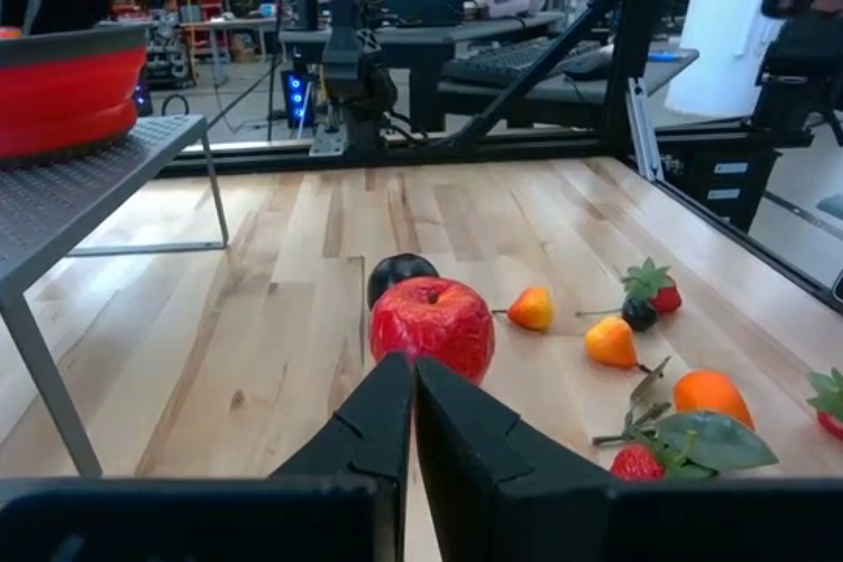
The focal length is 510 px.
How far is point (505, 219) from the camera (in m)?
0.588
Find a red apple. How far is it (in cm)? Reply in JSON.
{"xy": [433, 322], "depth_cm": 29.5}
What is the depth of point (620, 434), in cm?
31.6
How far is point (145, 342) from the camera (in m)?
0.429
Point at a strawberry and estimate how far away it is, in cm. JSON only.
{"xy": [637, 465], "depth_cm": 25.3}
